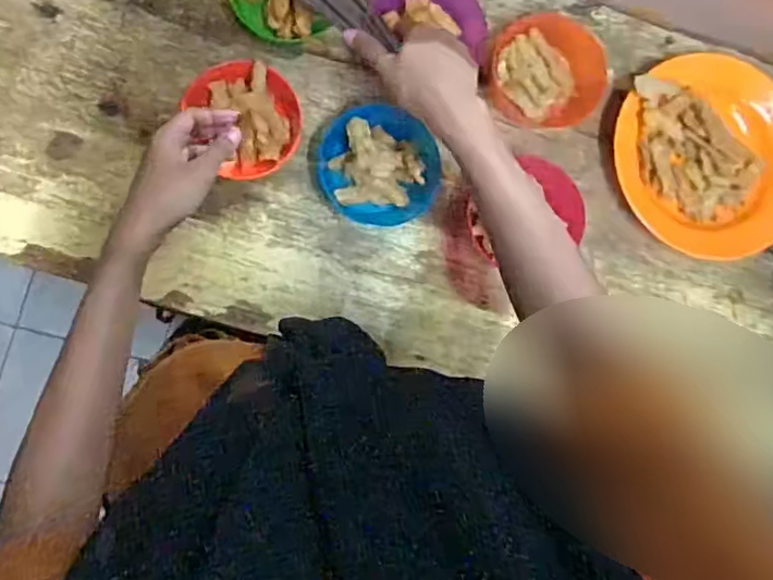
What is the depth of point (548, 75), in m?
0.65
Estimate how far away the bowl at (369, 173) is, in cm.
62.8
